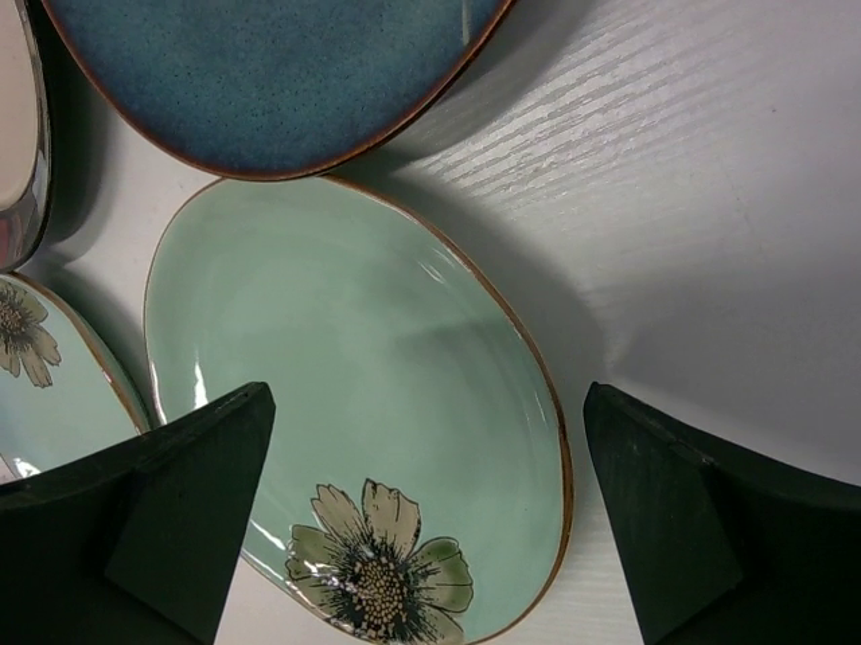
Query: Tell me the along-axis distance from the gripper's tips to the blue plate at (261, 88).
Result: Approximately 8.7 cm.
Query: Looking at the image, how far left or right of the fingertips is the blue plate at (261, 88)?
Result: 5.4 cm left.
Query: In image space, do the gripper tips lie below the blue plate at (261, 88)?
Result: Yes.
